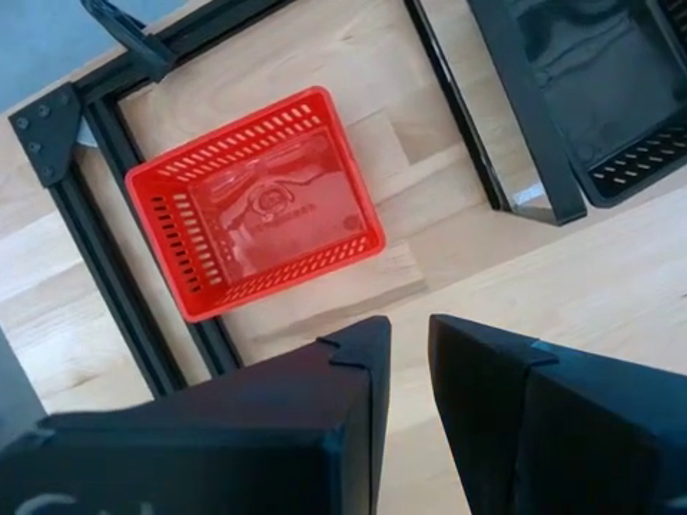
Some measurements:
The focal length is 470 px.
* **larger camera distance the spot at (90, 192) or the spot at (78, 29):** the spot at (78, 29)
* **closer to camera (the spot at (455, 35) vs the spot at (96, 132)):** the spot at (455, 35)
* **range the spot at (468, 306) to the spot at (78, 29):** 124 centimeters
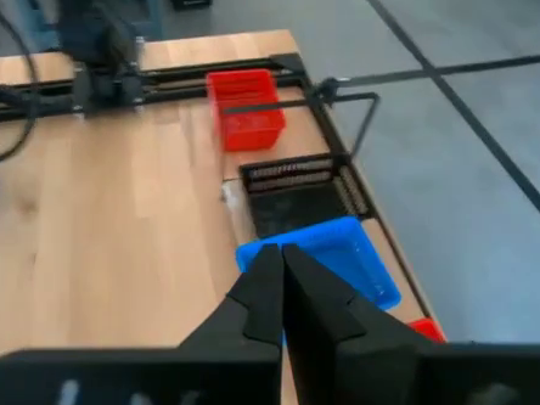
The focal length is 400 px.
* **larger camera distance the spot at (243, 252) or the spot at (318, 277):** the spot at (243, 252)
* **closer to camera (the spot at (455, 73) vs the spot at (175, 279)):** the spot at (175, 279)
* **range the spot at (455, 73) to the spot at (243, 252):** 213 centimeters
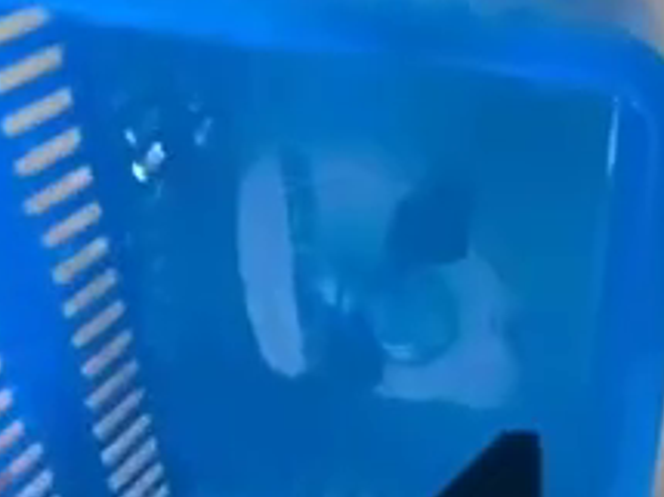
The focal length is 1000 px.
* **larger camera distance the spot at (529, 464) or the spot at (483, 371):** the spot at (483, 371)
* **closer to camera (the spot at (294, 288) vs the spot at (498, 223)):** the spot at (498, 223)
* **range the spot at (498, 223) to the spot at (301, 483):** 8 centimeters
